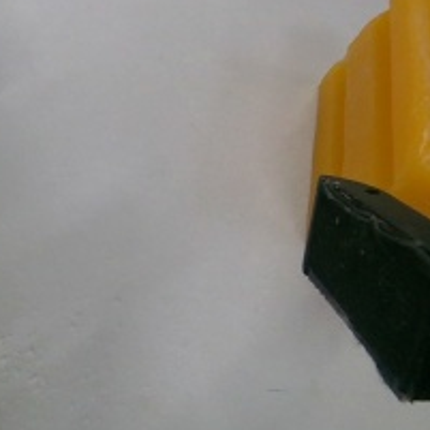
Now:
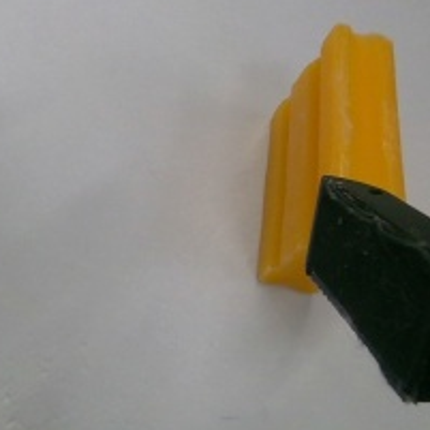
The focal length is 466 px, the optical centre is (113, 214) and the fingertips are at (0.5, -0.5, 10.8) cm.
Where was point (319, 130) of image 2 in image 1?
[389, 81]
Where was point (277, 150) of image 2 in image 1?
[329, 115]
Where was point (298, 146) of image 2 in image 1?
[361, 102]
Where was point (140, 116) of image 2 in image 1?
[181, 71]
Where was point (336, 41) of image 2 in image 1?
out of view
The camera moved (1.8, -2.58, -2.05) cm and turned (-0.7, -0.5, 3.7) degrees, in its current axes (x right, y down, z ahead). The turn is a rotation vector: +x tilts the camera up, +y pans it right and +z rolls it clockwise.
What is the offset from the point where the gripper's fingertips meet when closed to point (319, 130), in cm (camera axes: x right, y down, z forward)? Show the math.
Same point in image 1: (389, 81)
Lens distortion: small
Corrected for the turn = (389, 81) rotated by (0.7, 0.5, -3.7) degrees = (386, 56)
Disparity in y = 56 - 130 = -74 px
Pixels from centre = 56 - 214 = -158 px
Depth = (focal length * move down - pixels from centre * move ahead) / disparity = (466 * (-2.58) - (-158) * (-2.05)) / (-74) = (-1202.28 - 323.9) / (-74) = -1526.18 / (-74) = 20.6 cm
Right of the camera = (x - centre x) * depth / focal length = (319 - 113) * 20.6 / 466 = 9.1 cm
Down from the camera = (y - centre y) * depth / focal length = (130 - 214) * 20.6 / 466 = -3.7 cm
From the fingertips = (right, down, depth) - fingertips = (9.1, -3.7, 20.6) - (0.5, -0.5, 10.8) = (8.6, -3.2, 9.8) cm
Between the fingers? no
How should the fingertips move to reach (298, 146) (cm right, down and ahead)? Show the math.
Same point in image 1: (361, 102)
Lens distortion: small
Corrected for the turn = (361, 102) rotated by (0.7, 0.5, -3.7) degrees = (359, 79)
Disparity in y = 79 - 146 = -67 px
Pixels from centre = 79 - 214 = -135 px
Depth = (focal length * move down - pixels from centre * move ahead) / disparity = (466 * (-2.58) - (-135) * (-2.05)) / (-67) = (-1202.28 - 276.75) / (-67) = -1479.03 / (-67) = 22.1 cm
Right of the camera = (x - centre x) * depth / focal length = (298 - 113) * 22.1 / 466 = 8.8 cm
Down from the camera = (y - centre y) * depth / focal length = (146 - 214) * 22.1 / 466 = -3.2 cm
From the fingertips = (right, down, depth) - fingertips = (8.8, -3.2, 22.1) - (0.5, -0.5, 10.8) = (8.3, -2.7, 11.3) cm
Between the fingers? no
